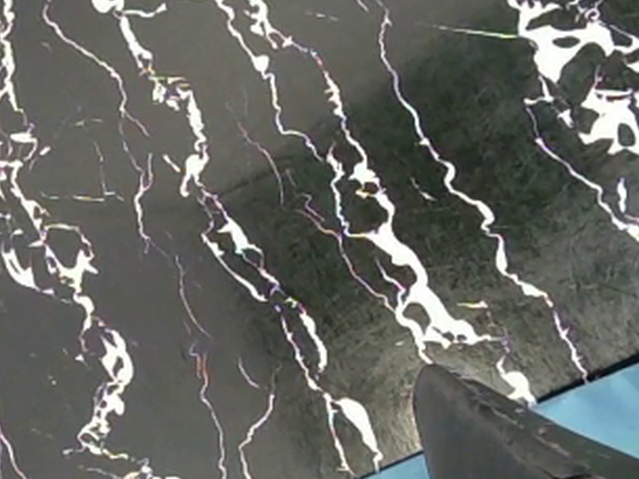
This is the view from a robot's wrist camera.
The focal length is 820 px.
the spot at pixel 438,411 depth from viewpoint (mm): 142
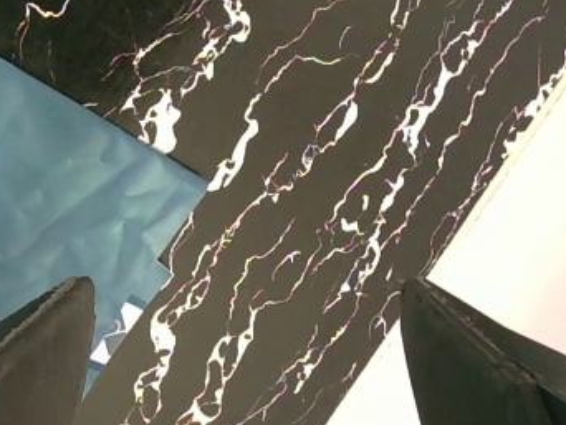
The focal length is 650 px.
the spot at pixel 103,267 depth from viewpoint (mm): 388
